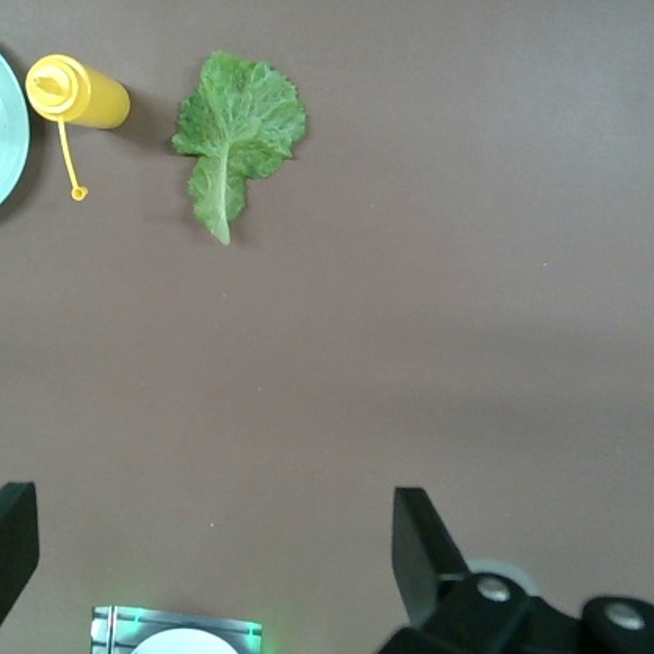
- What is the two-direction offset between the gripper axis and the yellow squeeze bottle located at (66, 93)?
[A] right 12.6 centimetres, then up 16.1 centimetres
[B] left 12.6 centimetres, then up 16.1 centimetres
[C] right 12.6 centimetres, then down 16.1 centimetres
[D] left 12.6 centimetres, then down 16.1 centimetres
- [B]
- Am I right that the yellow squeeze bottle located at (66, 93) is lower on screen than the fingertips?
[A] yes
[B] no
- [B]
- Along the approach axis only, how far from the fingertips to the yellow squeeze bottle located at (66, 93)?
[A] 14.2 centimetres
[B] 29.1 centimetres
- [B]
